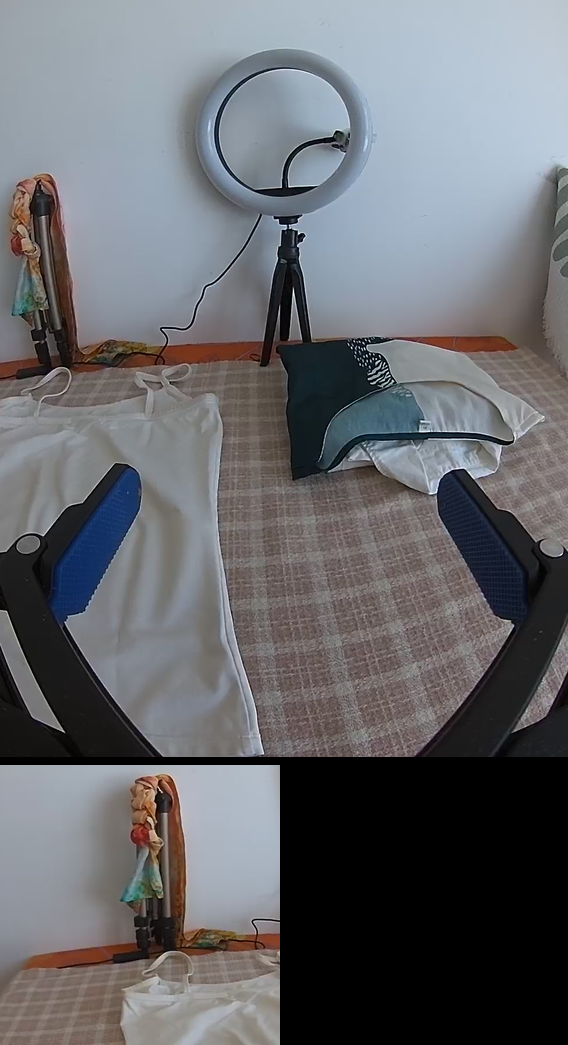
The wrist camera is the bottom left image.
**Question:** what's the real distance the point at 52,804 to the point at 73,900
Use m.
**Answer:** 0.20 metres.

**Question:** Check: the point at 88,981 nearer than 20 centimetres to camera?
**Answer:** No.

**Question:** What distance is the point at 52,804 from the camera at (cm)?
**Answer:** 59 centimetres.

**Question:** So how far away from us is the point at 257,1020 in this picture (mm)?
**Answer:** 391 millimetres.

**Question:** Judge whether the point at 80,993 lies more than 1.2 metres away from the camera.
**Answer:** No.

